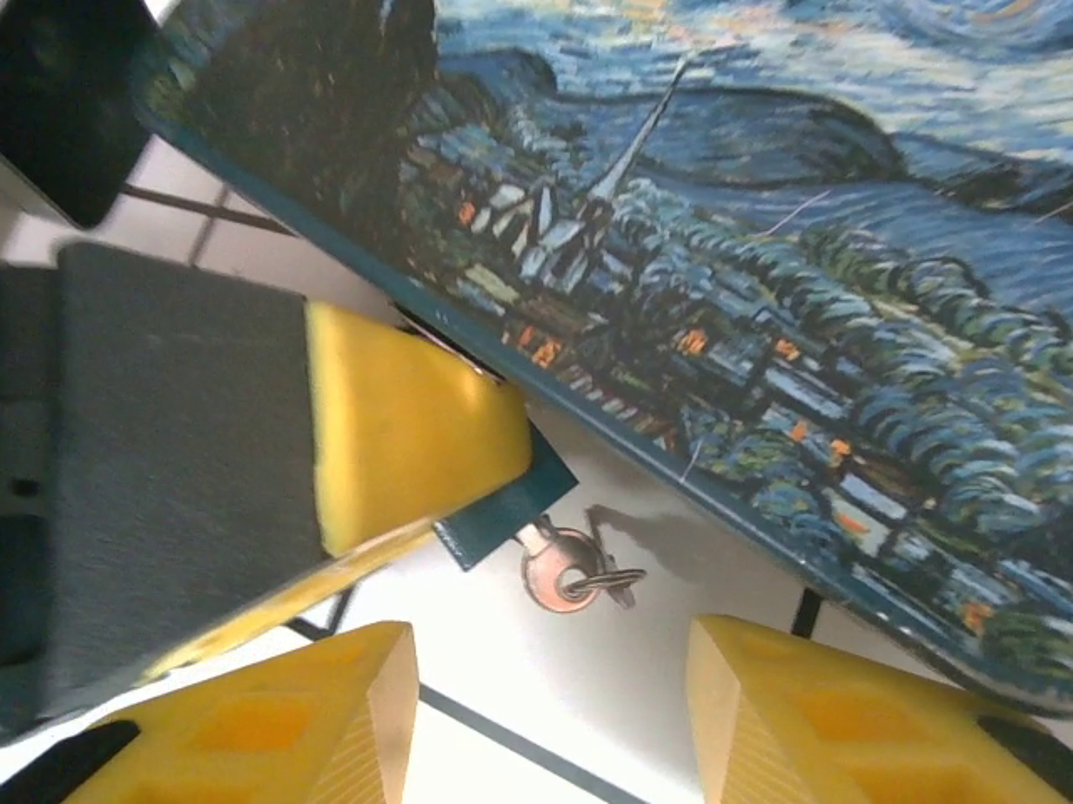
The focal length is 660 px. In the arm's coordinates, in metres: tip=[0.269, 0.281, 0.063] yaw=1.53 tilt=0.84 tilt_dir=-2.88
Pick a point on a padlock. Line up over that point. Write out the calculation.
Padlock: at (497, 520)
Where the gripper would land: (626, 645)
Gap right in the image: about -0.011 m
Gap up in the image: about 0.021 m
Image right, in the arm's axes = (cos(yaw), sin(yaw)) = (cos(1.53), sin(1.53)) = (0.041, 0.999)
Image up, in the arm's axes = (-sin(yaw), cos(yaw)) = (-0.999, 0.041)
Move = gap right * image right + gap up * image up = -0.011 * (0.041, 0.999) + 0.021 * (-0.999, 0.041) = (-0.021, -0.010) m
Goal = tip + move = (0.269, 0.281) + (-0.021, -0.010) = (0.248, 0.271) m
Length of the move = sqrt((-0.021)^2 + (-0.010)^2) = 0.023 m
Already lined up (within 0.02 m)? 0.023 >= 0.02, so no
